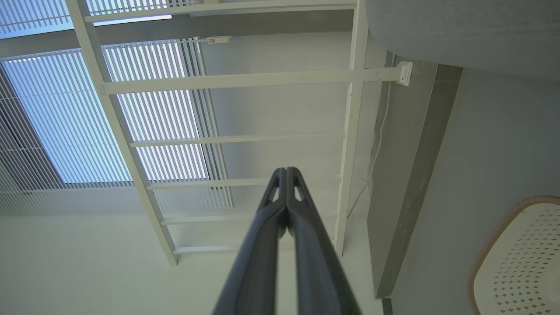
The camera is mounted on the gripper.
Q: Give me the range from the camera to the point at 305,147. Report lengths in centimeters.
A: 107 centimetres
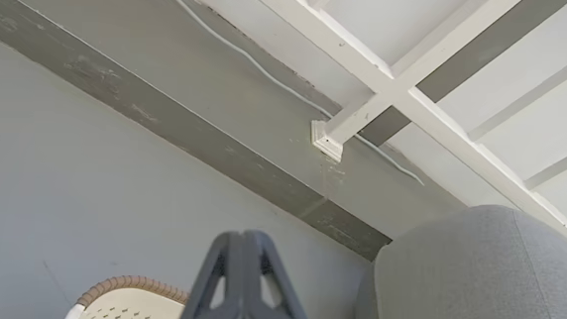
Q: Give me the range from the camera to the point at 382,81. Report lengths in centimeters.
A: 85 centimetres
